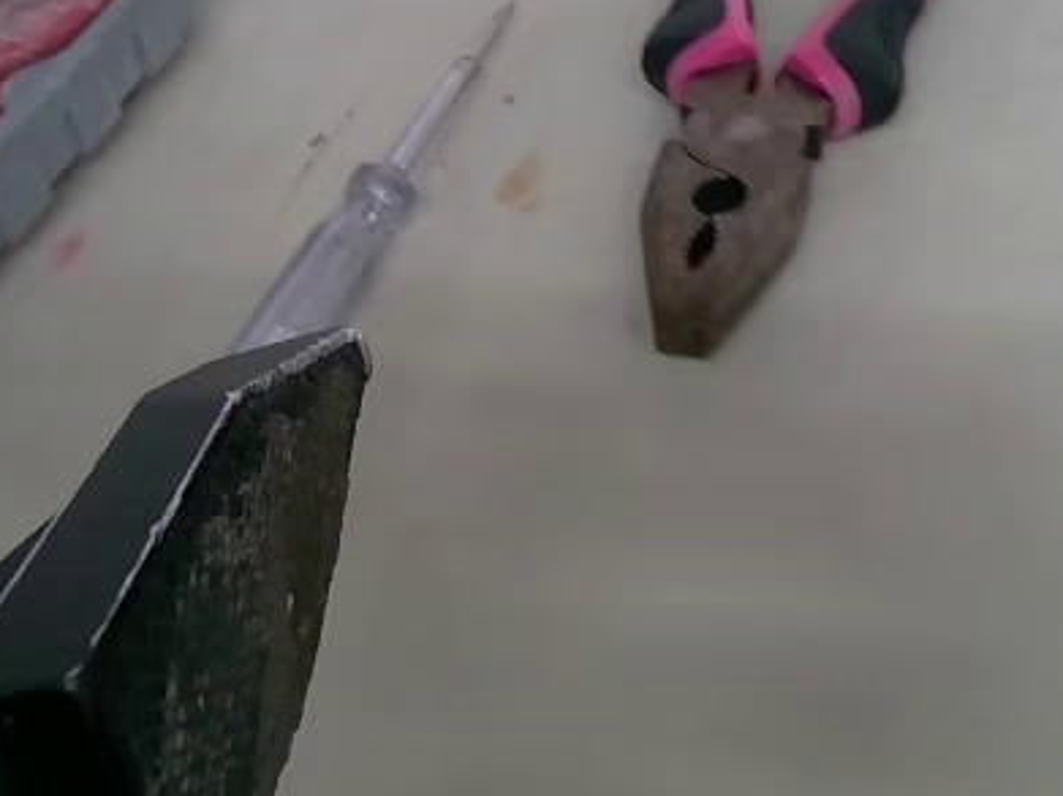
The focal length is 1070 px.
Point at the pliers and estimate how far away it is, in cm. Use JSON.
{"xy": [727, 191], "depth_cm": 17.2}
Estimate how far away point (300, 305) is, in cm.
16.8
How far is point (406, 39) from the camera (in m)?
0.221
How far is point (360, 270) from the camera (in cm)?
17.5
